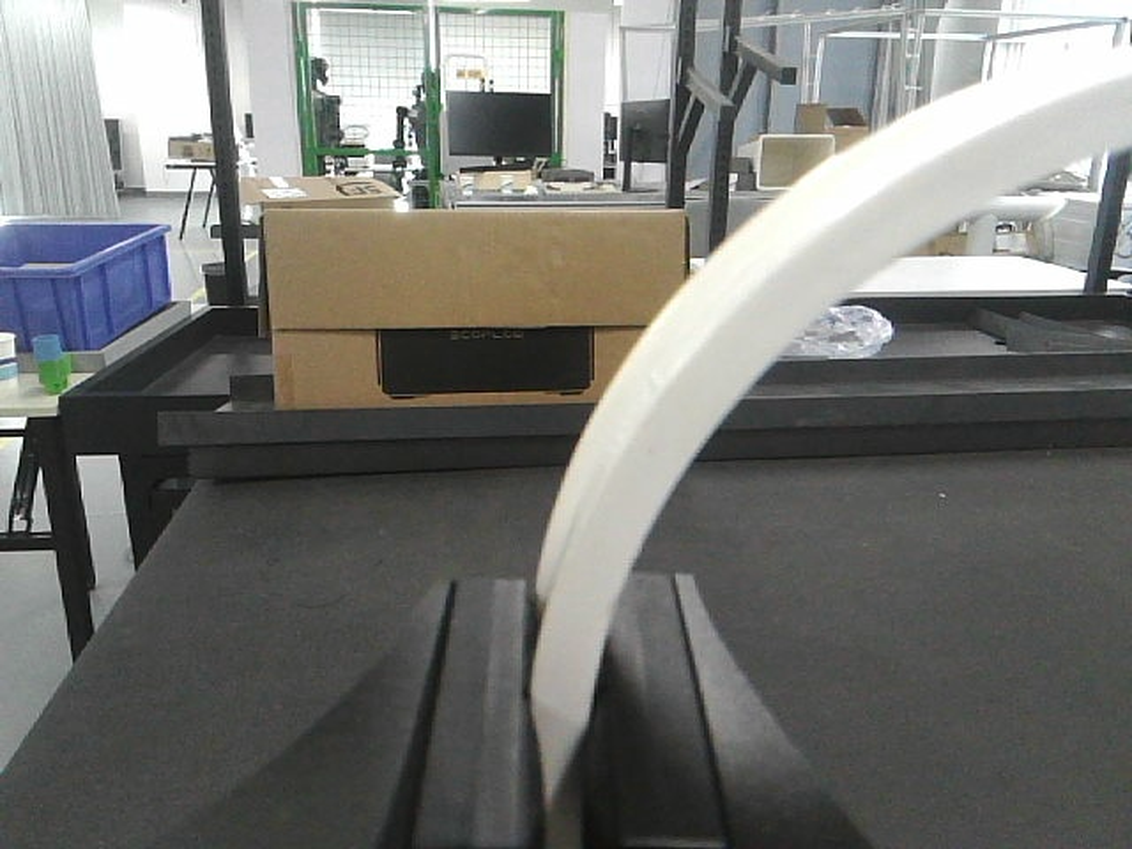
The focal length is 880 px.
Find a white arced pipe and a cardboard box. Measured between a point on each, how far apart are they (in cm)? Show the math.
White arced pipe: at (878, 198), depth ≈ 7.5 cm
Cardboard box: at (430, 308), depth ≈ 95.1 cm
Offset across the image ≈ 16.6 cm
Depth offset = 95.1 - 7.5 = 87.6 cm
Total distance = sqrt(offset across the image^2 + depth offset^2) = sqrt(16.6^2 + 87.6^2) = 89.2 cm
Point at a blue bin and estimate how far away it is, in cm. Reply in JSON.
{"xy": [80, 282], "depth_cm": 166.5}
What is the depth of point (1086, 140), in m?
0.075
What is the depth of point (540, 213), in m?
0.946
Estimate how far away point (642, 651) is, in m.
0.090
